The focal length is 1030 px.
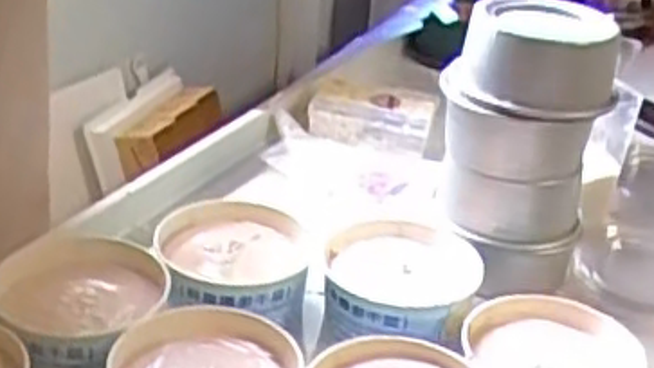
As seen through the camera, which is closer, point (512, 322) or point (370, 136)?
point (512, 322)

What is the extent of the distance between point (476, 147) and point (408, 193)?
0.26m

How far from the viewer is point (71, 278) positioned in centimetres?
95.4

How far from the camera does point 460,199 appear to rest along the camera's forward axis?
1.05 metres

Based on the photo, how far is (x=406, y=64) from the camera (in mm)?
1527

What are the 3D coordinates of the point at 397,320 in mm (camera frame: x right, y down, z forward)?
(65, 127, 953)

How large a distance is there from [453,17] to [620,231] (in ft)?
1.22

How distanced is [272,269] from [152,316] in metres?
0.17

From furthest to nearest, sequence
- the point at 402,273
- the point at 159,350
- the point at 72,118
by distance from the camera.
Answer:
the point at 72,118 → the point at 402,273 → the point at 159,350

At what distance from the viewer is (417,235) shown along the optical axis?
1074 millimetres

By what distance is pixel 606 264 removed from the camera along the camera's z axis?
1153 millimetres

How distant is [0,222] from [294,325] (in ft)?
1.13

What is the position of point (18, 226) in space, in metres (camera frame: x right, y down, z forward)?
(-0.331, 0.046, 1.102)

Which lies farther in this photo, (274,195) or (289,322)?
(274,195)

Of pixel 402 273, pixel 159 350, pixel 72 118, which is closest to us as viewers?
pixel 159 350

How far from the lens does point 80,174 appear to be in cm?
129.6

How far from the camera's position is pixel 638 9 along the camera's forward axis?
6.354 feet

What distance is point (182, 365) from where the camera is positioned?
2.814 feet

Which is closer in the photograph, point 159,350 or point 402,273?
point 159,350

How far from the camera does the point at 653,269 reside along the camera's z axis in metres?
1.19

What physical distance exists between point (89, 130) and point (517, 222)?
548 mm

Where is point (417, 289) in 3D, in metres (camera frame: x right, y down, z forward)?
(0.092, 0.107, 1.042)

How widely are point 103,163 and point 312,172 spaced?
0.870 feet
